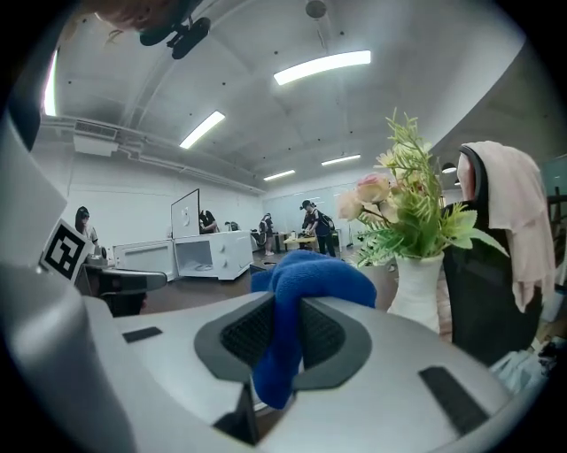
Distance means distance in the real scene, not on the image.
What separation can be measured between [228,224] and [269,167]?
3.016 meters

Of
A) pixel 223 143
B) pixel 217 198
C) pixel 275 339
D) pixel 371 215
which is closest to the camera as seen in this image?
pixel 275 339

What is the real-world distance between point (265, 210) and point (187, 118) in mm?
4581

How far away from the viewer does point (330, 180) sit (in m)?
5.288

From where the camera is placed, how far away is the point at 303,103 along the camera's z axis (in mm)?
2541

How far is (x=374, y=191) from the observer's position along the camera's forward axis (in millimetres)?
115

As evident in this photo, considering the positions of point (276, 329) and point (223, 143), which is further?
point (223, 143)

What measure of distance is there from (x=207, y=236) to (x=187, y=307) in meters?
0.372

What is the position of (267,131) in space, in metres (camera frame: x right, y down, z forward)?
(-0.535, -2.775, 3.409)

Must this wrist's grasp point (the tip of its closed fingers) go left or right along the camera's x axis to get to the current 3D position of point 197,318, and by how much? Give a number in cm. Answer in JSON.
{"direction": "left", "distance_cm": 3.5}

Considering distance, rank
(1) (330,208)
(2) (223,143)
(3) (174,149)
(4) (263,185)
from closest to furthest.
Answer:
1. (3) (174,149)
2. (2) (223,143)
3. (1) (330,208)
4. (4) (263,185)

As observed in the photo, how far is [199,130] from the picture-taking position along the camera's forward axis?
1.860 meters

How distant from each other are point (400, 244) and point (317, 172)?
19.733 feet

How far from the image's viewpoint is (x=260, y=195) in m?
6.364

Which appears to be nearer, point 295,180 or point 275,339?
point 275,339

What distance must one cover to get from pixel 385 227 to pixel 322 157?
598.2 centimetres

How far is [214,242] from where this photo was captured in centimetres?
64.2

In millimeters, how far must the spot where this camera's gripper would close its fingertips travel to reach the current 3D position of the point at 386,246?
118

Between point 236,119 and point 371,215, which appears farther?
point 236,119

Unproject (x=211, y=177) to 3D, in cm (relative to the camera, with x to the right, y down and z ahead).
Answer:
(-241.0, -159.0, 388.4)

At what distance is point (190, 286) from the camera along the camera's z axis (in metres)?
0.582

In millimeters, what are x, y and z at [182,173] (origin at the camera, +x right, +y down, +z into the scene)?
(-3063, -1554, 3234)

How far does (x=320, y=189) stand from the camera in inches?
213.63

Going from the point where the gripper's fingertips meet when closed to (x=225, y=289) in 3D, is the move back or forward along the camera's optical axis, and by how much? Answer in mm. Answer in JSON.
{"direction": "forward", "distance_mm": 436}

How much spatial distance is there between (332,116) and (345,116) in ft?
1.262

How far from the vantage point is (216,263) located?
64.1cm

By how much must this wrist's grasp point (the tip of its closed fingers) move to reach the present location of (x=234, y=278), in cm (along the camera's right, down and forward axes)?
(-25.4, 21.4, 52.7)
